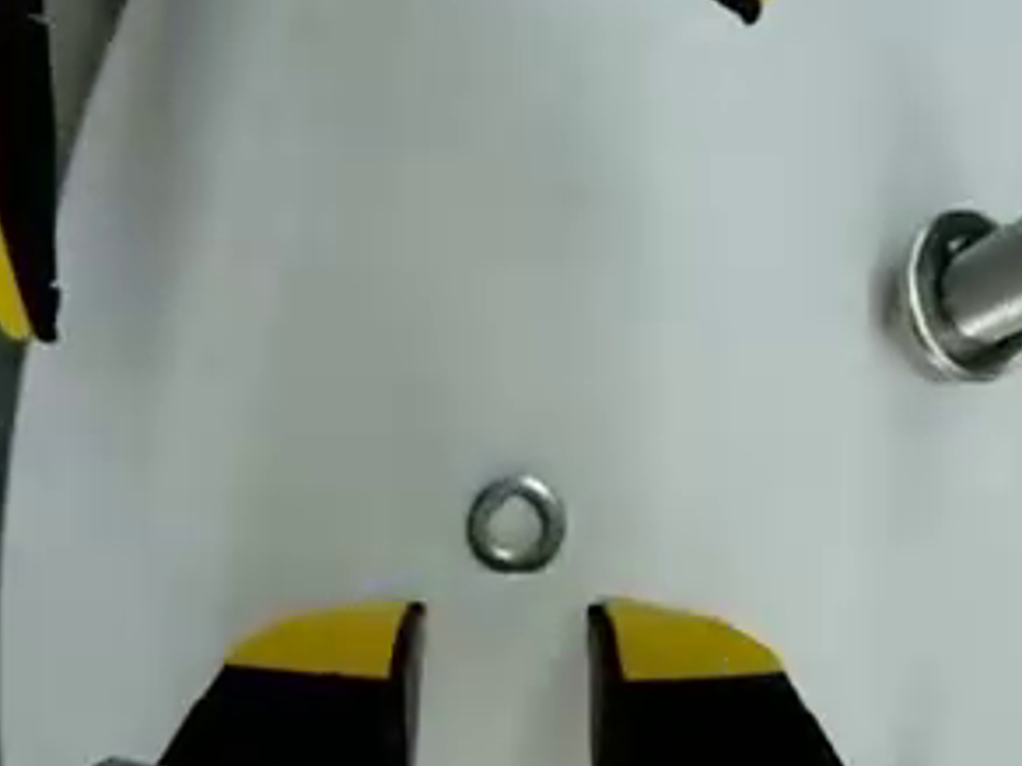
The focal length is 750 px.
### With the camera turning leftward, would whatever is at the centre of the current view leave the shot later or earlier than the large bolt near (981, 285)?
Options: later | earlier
later

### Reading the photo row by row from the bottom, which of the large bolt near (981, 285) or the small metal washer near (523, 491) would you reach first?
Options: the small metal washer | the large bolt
the small metal washer

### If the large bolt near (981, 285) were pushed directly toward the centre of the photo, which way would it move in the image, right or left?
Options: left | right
left

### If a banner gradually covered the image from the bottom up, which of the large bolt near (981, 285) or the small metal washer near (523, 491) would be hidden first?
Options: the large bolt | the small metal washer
the small metal washer

